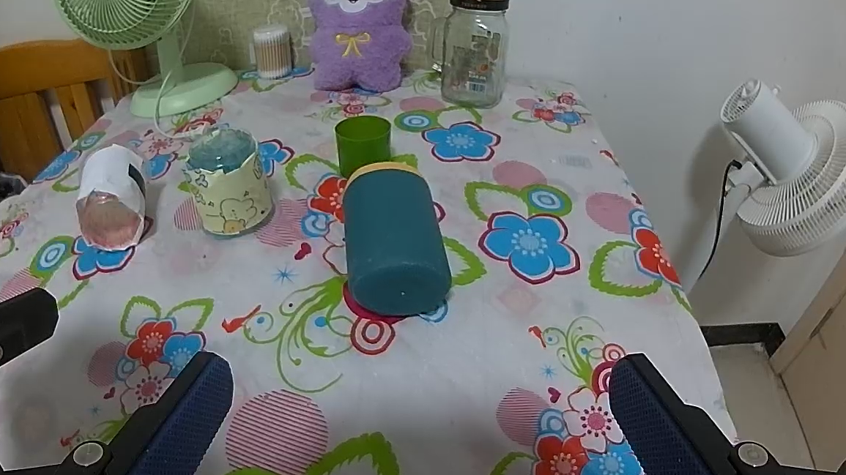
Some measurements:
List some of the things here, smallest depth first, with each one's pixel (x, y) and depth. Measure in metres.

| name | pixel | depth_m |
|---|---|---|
| teal cylindrical container | [398, 265] | 0.263 |
| green plastic cup | [362, 140] | 0.390 |
| cotton swab container | [272, 59] | 0.622 |

